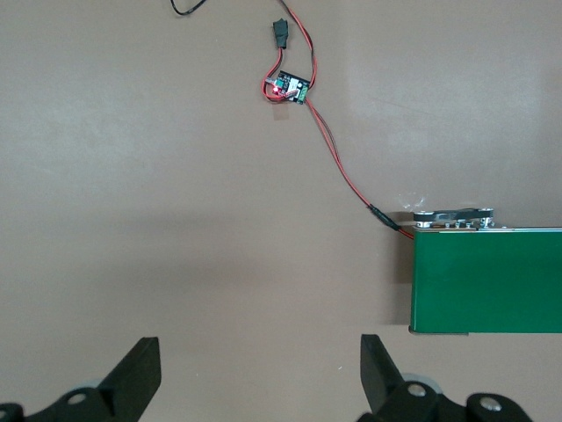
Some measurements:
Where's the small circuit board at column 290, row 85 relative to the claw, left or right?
Right
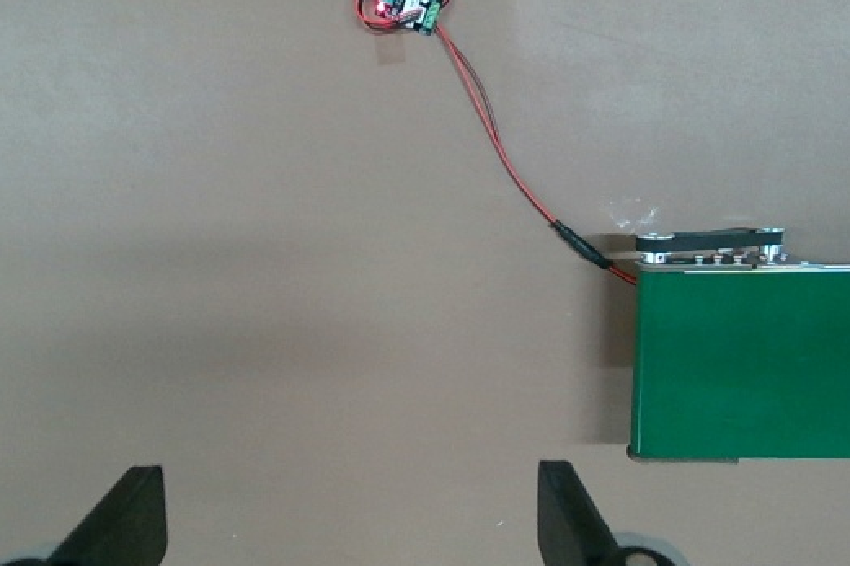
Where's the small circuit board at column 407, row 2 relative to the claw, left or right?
Right
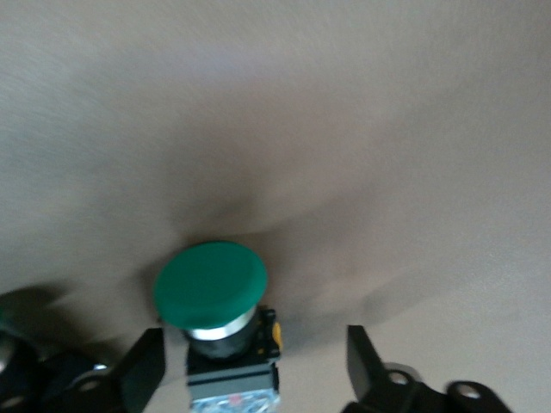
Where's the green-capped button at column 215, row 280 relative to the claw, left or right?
Left
